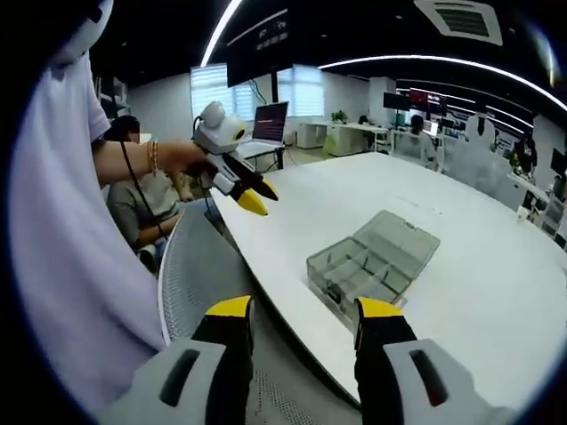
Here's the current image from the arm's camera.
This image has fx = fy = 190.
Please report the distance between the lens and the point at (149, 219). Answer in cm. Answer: Roughly 80.2 cm.
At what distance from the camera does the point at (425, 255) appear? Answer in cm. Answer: 27.8 cm or so.
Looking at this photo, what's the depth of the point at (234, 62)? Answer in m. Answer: Maybe 0.882 m.
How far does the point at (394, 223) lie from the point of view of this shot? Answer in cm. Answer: Maybe 36.3 cm.
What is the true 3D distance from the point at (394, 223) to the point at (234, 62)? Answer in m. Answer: approx 1.247 m
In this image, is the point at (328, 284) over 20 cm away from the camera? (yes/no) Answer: Yes
